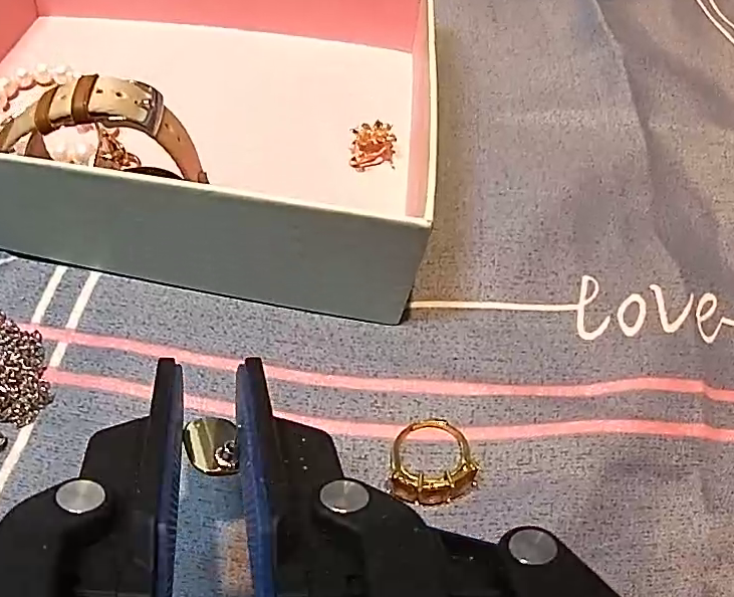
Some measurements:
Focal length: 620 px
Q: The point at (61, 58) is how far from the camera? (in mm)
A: 246 mm
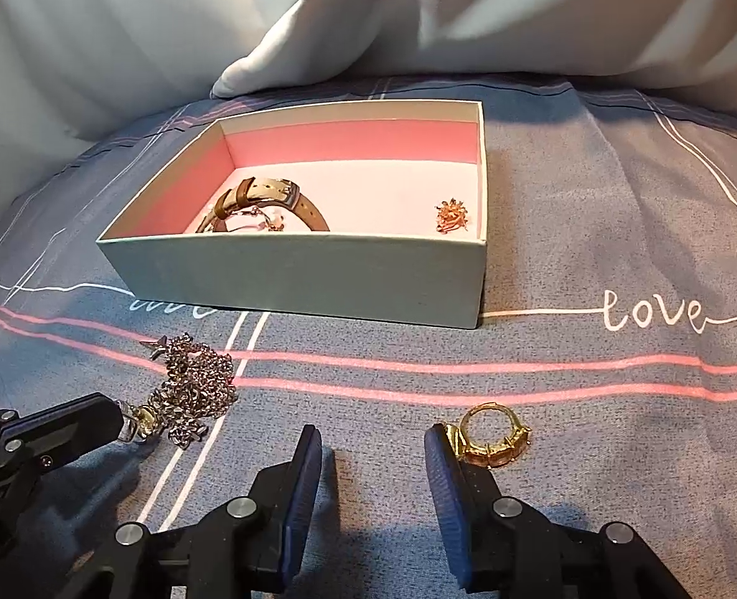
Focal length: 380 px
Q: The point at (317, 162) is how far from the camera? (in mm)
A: 278 mm
